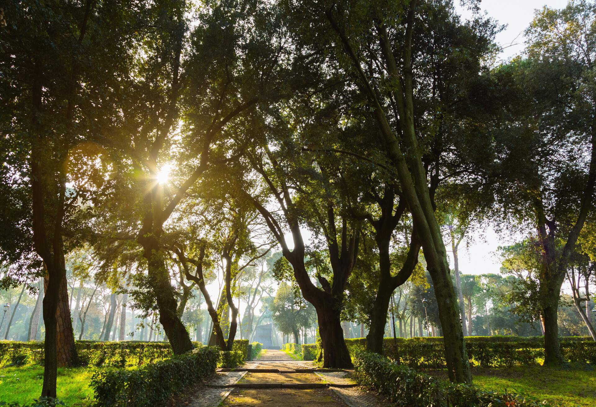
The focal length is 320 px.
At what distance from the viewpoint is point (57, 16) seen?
5219 millimetres

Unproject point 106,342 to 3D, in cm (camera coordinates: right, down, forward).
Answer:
(-1053, 768, 1758)

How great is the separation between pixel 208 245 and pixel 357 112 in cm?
950

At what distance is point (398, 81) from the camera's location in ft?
26.0

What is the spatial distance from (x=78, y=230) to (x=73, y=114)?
507 cm

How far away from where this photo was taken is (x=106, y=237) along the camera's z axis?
39.2ft

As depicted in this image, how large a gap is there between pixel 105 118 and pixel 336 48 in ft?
18.2

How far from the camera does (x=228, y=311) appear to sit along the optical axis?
23328mm

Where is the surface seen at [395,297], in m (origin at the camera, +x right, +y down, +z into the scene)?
(20.44, 19.79, 67.06)

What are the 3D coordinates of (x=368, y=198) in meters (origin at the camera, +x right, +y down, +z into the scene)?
(2.85, -0.21, 12.89)

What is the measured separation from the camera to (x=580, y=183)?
1306 cm

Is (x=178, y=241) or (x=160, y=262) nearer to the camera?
(x=160, y=262)

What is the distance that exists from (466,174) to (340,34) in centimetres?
779

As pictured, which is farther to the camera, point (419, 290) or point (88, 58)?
point (419, 290)

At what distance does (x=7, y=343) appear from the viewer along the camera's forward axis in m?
17.6

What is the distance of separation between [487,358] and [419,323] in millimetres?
27134

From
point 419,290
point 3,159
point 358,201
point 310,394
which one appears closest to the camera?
point 3,159

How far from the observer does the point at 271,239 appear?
17344 millimetres

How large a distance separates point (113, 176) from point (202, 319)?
47.9m

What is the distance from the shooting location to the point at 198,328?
2397 inches

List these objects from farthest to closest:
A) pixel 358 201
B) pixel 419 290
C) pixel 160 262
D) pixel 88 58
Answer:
1. pixel 419 290
2. pixel 358 201
3. pixel 160 262
4. pixel 88 58

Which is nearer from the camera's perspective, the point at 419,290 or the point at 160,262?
the point at 160,262

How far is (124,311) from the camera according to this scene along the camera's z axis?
39.5 m
